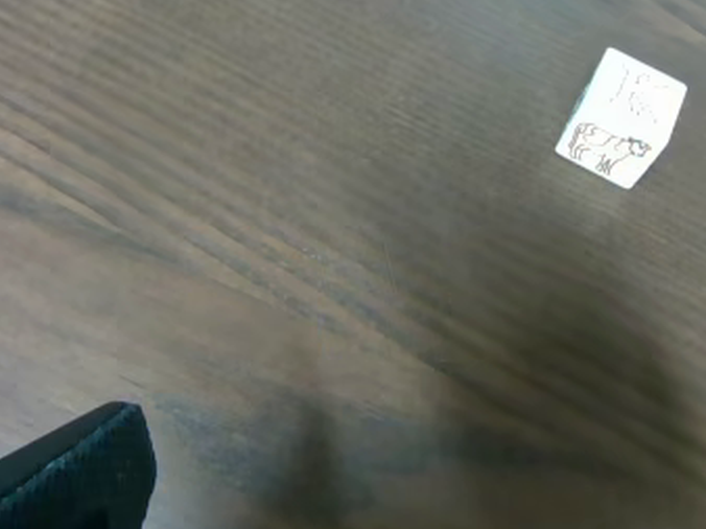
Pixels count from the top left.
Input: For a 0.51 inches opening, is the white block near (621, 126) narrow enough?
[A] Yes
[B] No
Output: [B] No
